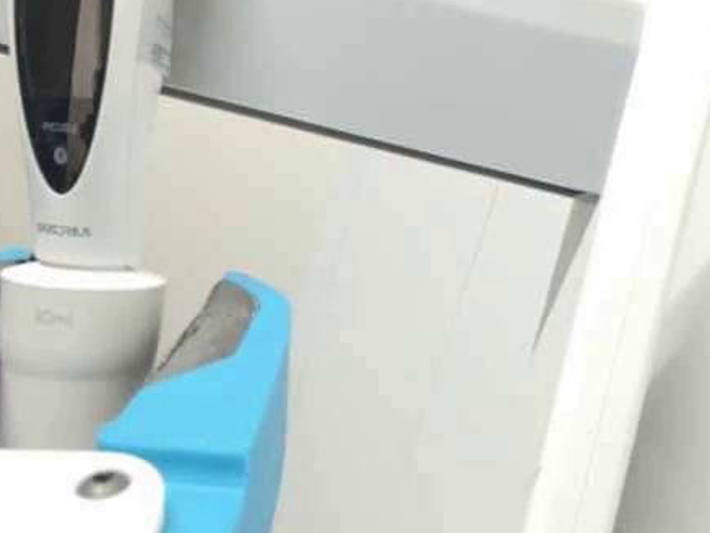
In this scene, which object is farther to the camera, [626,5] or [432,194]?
[432,194]

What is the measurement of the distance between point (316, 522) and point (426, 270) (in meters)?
0.17

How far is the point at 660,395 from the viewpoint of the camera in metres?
0.25

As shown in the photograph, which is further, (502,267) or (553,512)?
(502,267)

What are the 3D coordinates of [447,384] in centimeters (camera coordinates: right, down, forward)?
(4.2, 5.4, 33.1)

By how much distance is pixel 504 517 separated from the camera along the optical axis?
187 mm

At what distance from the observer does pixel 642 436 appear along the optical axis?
254mm

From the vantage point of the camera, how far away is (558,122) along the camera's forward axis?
177 millimetres

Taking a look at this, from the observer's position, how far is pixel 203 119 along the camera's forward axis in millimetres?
977

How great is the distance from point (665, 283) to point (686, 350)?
0.08 m

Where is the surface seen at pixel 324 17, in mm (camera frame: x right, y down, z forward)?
(-8, -63, 175)

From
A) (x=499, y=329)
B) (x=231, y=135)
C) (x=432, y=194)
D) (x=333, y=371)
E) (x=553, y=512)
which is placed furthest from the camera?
(x=231, y=135)

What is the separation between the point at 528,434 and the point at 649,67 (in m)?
0.10

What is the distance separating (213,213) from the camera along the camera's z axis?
1009mm

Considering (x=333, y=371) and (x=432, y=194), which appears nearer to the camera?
(x=432, y=194)

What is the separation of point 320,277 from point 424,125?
0.29 metres

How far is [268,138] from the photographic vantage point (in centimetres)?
97.6

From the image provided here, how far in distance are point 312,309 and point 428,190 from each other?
5.51 inches

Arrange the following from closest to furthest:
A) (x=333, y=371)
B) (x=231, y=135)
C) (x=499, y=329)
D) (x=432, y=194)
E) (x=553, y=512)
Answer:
1. (x=553, y=512)
2. (x=499, y=329)
3. (x=432, y=194)
4. (x=333, y=371)
5. (x=231, y=135)

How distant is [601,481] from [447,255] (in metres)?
0.18

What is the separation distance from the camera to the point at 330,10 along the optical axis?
0.574ft

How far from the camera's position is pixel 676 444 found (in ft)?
0.80

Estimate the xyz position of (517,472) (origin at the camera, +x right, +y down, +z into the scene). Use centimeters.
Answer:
(4.1, 5.2, 18.6)
